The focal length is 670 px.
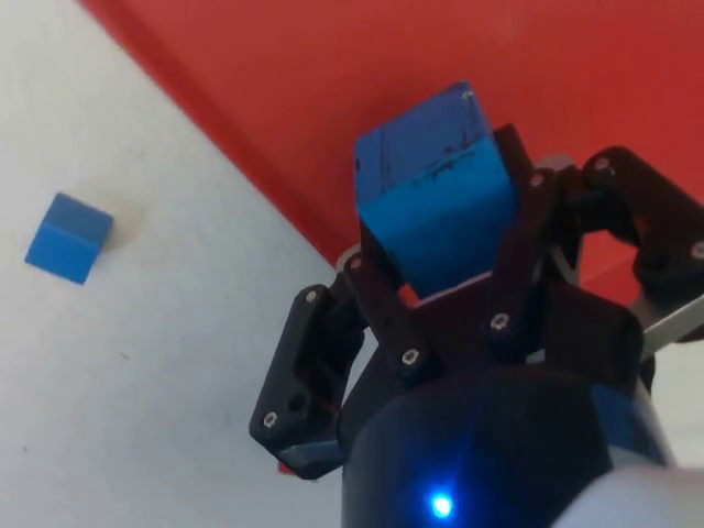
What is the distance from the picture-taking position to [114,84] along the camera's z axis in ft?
1.018

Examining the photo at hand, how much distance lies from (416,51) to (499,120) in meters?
0.055

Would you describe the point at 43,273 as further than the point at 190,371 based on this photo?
No

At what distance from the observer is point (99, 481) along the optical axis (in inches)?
19.13

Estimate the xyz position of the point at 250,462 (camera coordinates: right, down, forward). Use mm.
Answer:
(-74, 134, 481)

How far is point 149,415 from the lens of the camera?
44.6 centimetres

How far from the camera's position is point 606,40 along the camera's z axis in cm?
30.6

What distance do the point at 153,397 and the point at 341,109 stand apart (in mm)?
233

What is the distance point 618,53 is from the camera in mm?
310

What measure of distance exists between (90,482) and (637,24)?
0.450 m

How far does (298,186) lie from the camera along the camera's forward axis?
0.343 meters

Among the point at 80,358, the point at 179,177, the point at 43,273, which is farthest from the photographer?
the point at 80,358

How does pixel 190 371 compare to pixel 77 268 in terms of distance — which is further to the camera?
pixel 190 371

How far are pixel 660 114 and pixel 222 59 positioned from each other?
21.1cm

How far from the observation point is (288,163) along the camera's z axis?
0.335 m

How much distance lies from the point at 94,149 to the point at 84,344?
0.133 m

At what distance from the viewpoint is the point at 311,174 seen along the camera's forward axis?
0.339 meters

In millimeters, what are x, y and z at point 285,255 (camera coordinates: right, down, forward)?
(-38, -11, 373)

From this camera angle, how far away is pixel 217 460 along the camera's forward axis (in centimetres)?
47.8

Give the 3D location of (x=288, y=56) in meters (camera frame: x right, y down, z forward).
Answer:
(-0.030, -0.099, 0.303)

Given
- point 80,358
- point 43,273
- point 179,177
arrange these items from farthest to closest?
point 80,358
point 43,273
point 179,177

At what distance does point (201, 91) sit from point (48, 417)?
25.9 centimetres

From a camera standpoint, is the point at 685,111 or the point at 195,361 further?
the point at 195,361
